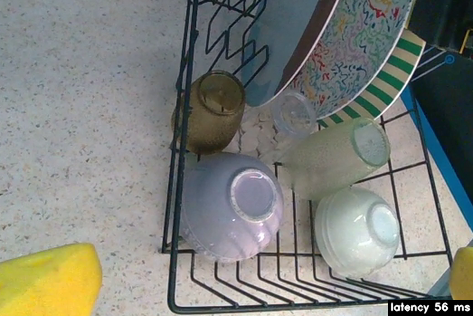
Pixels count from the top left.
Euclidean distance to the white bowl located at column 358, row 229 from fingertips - 34.7 centimetres
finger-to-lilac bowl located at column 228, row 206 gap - 23.6 centimetres
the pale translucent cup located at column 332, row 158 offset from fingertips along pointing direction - 27.2 centimetres
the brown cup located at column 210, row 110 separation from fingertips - 25.2 centimetres
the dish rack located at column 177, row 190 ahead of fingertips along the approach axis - 15.3 centimetres
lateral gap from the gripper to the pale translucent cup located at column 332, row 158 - 6.5 centimetres right
